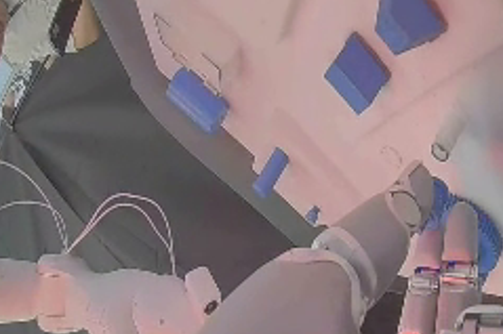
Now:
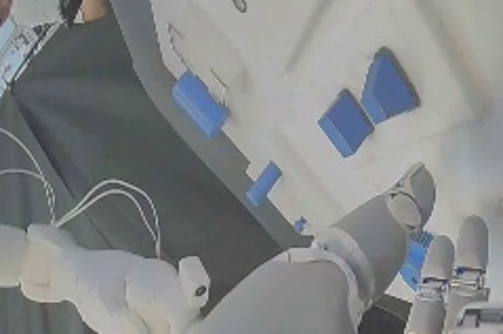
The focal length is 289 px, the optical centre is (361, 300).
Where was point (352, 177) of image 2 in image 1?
[364, 147]
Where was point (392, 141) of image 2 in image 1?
[413, 87]
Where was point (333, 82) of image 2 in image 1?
[339, 28]
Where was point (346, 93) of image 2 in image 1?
[355, 37]
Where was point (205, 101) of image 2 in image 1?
[201, 95]
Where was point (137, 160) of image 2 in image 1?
[144, 177]
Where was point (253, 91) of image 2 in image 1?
[250, 69]
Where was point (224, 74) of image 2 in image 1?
[216, 54]
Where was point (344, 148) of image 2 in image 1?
[357, 101]
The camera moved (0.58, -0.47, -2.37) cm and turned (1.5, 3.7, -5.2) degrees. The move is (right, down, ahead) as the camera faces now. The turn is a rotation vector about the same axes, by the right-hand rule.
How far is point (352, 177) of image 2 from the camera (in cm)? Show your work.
Match in image 1: (364, 147)
Lens distortion: too large to triangulate
Depth by eye ≈ 20.6 cm
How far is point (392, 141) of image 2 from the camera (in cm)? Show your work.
Match in image 1: (413, 87)
Lens distortion: too large to triangulate
Depth by eye ≈ 13.4 cm
